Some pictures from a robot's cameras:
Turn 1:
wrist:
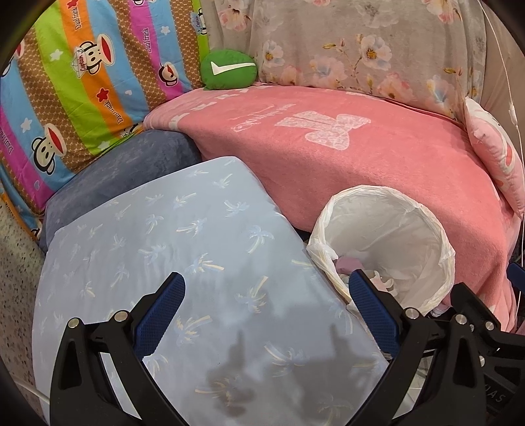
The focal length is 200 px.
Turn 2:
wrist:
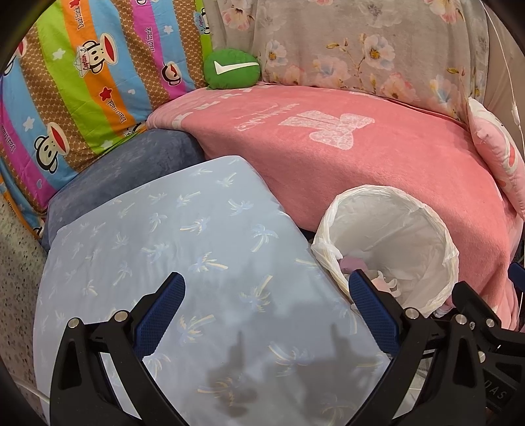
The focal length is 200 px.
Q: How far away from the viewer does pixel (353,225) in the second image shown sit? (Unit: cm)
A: 39.6
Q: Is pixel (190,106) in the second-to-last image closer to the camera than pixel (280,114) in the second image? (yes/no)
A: no
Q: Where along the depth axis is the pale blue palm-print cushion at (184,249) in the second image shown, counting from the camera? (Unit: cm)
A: 30.4
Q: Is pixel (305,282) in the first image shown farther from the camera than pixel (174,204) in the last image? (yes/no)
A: no
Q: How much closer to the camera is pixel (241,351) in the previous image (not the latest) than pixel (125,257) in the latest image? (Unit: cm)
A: 10.5
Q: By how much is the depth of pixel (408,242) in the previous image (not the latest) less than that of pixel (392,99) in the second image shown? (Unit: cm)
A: 36.6
